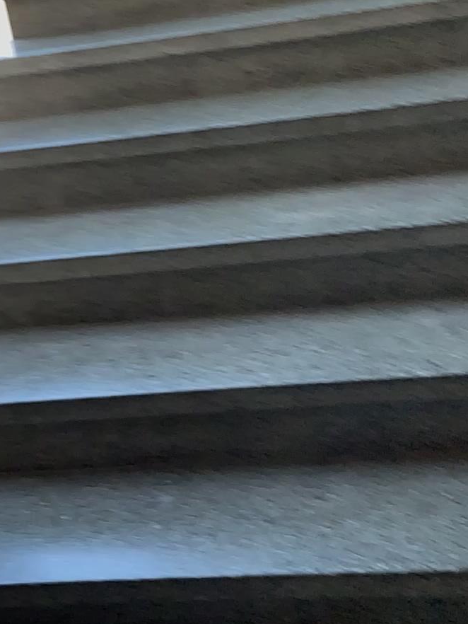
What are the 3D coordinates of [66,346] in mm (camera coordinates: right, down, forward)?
(-324, 66, 2180)

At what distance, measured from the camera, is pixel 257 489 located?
1.89 m

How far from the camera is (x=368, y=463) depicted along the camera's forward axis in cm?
192

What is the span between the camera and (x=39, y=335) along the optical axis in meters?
2.25

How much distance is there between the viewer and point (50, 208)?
2513mm

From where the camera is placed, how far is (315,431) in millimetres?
1932

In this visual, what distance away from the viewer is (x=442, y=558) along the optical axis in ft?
5.40

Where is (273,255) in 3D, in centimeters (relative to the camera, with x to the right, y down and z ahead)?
(7, -11, 215)

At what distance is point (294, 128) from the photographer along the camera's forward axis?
7.77 feet

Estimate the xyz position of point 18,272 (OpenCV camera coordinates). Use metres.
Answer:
(-0.43, -0.08, 2.25)

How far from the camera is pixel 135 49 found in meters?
2.71

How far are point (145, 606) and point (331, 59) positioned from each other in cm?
135

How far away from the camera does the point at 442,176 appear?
2275mm
